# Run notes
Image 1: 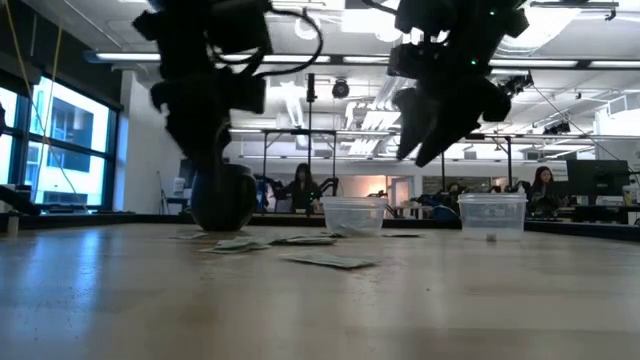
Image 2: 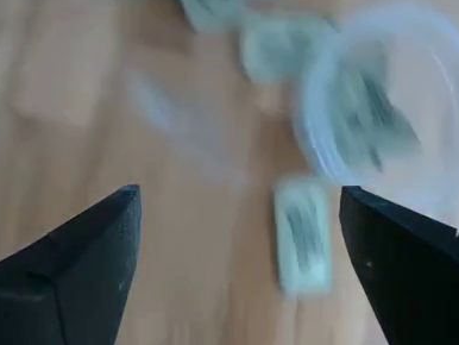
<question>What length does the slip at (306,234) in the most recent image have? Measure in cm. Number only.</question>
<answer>6.6</answer>
